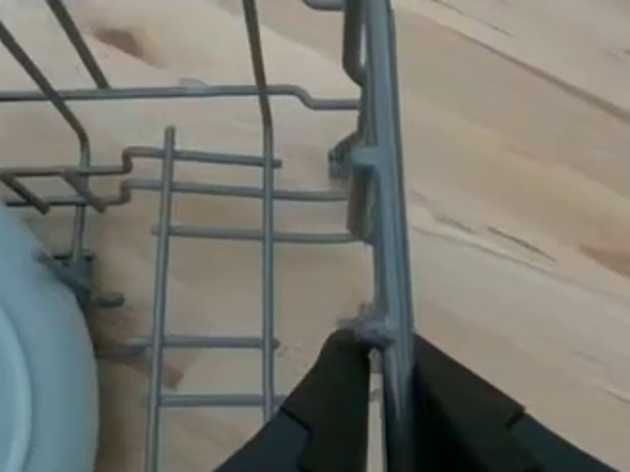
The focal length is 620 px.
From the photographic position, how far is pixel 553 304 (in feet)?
0.90

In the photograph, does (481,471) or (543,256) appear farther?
(543,256)

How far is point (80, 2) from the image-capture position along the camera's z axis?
0.31 meters

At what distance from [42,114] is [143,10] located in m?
0.07

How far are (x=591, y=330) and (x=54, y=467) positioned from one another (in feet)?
0.73

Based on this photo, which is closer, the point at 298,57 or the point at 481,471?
the point at 481,471

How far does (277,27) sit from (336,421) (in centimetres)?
26.7

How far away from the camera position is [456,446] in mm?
68

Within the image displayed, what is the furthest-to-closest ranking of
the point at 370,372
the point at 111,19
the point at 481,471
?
1. the point at 111,19
2. the point at 370,372
3. the point at 481,471

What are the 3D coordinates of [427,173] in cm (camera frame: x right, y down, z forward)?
(5.3, -2.9, 28.8)

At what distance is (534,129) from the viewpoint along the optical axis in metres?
0.29

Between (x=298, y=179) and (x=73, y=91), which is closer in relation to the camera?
(x=73, y=91)

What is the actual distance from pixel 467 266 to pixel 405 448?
0.658 ft

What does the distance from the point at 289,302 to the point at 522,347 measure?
0.347ft

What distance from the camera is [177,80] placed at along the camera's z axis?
0.977ft

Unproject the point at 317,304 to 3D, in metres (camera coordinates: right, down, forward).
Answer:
(0.001, 0.031, 0.273)

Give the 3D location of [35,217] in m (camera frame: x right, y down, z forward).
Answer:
(-0.126, -0.008, 0.277)

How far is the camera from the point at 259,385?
264mm

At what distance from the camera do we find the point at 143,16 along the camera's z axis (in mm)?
305

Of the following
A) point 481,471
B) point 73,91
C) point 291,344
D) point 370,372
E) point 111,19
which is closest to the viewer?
point 481,471

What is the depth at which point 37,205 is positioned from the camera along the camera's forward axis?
262 millimetres

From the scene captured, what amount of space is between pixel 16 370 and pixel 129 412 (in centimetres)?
8.5

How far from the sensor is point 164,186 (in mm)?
268
